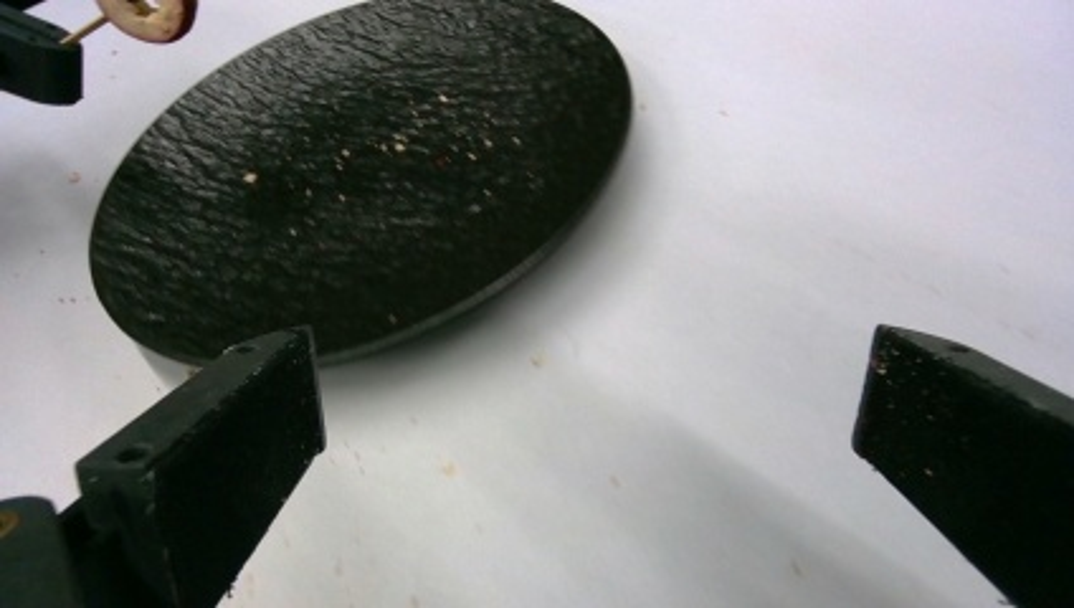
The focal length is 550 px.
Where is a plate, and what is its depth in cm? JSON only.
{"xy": [353, 163], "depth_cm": 22.0}
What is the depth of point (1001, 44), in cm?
20.7
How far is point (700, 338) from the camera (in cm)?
15.9
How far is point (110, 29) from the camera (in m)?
0.38
